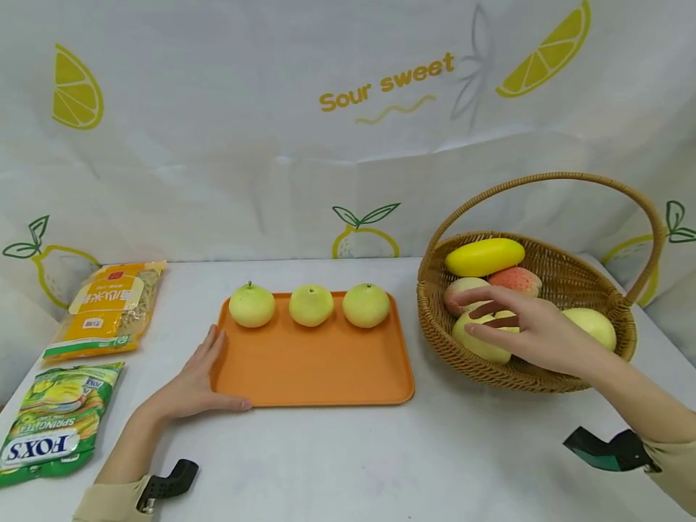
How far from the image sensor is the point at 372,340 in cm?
54.5

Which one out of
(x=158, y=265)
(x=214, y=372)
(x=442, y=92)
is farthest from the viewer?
(x=158, y=265)

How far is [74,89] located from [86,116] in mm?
36

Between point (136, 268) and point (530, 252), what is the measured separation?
70.4 centimetres

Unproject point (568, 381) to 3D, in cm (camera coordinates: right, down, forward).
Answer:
(22.9, 14.0, 37.8)

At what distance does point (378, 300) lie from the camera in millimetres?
529

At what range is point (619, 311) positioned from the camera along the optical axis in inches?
18.35

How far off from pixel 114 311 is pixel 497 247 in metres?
0.642

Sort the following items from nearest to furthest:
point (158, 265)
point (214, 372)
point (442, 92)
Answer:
point (442, 92) < point (214, 372) < point (158, 265)

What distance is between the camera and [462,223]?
59.6 centimetres

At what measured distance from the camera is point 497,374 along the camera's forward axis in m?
0.396

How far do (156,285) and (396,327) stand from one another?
1.454 ft

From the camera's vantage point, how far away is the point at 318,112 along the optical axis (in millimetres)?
447

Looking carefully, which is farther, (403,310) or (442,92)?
(403,310)

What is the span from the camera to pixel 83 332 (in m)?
0.508

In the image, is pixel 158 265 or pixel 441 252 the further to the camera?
pixel 158 265

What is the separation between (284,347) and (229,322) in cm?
11.0

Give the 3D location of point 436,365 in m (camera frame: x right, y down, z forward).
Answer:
(0.131, 0.174, 0.521)

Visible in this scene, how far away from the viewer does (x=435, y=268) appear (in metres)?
0.559

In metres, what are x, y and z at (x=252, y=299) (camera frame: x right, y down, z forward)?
(-0.150, 0.067, 0.521)

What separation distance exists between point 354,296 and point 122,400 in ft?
1.245

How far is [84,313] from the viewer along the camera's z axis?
0.531 m

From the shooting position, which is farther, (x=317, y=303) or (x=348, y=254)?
(x=348, y=254)
